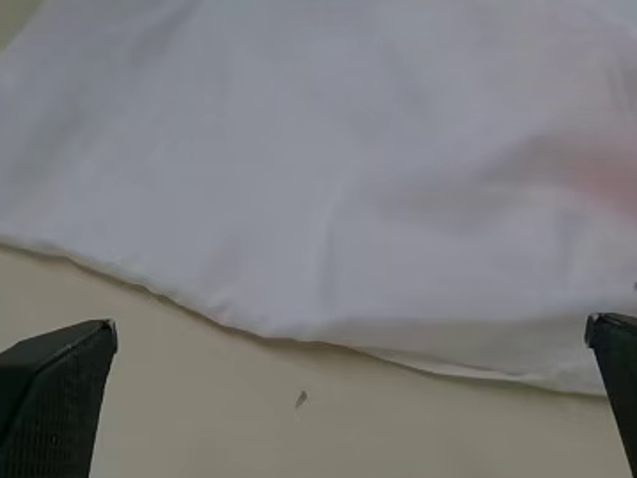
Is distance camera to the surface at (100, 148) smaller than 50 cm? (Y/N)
Y
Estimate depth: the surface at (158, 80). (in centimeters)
Roughly 28.6 cm
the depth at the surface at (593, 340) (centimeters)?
Roughly 10.4 cm
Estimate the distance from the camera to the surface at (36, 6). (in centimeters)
Roughly 32.4 cm
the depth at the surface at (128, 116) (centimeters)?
Roughly 27.3 cm
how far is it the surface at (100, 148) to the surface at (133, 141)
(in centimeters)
Roughly 1.3 cm
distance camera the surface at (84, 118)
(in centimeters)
Roughly 27.5 cm
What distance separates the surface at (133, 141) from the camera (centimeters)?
Roughly 26.4 cm
